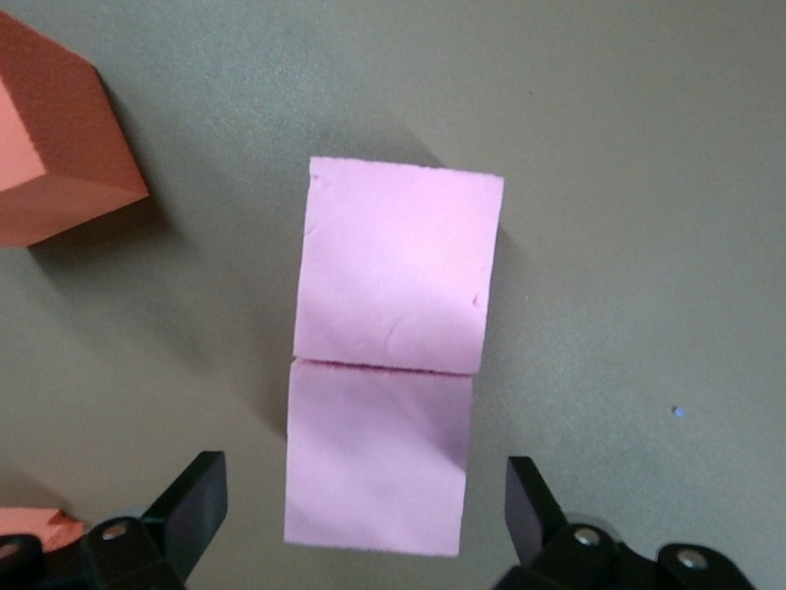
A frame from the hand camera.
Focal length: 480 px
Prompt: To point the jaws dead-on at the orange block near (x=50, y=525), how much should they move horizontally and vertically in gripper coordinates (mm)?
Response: 146 millimeters left and 43 millimeters down

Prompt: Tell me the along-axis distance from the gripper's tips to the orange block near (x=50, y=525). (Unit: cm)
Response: roughly 4.5 centimeters

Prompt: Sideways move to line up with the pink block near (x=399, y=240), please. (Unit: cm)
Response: 1.1 centimeters right

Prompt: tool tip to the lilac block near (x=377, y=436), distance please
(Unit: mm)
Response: roughly 20 millimeters

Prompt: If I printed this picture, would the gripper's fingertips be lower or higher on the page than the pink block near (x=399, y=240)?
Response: lower

